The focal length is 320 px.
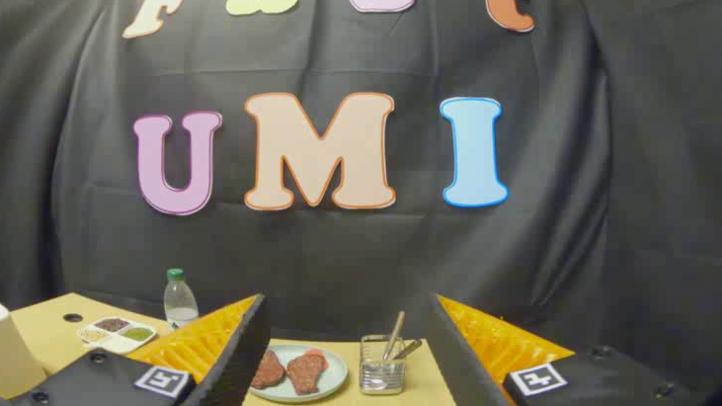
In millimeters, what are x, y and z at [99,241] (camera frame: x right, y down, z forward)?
(-762, 152, 713)

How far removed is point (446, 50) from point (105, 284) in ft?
4.049

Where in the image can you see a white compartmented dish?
[118, 334]

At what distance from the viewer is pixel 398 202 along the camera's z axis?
2.456 ft

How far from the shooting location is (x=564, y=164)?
72.1 cm

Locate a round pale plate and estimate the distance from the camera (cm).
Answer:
[330,384], 48.9 cm

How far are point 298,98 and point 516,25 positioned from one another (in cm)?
67.7

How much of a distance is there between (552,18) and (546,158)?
53.6 cm

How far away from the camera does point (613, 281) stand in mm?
702

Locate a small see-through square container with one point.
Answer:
[382,376]

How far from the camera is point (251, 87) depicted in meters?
0.732

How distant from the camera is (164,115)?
0.731 meters

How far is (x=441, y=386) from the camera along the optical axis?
481 millimetres

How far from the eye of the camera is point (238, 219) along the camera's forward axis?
75.0cm

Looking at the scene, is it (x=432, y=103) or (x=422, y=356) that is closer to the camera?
(x=422, y=356)

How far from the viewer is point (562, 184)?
730mm

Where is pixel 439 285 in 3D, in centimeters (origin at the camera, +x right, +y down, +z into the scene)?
(19.1, 23.7, 76.0)

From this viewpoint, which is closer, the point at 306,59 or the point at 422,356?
the point at 422,356

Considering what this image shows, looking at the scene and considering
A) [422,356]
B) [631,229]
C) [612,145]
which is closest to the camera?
[422,356]

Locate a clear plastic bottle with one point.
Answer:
(179,299)

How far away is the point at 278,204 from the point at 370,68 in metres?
0.442
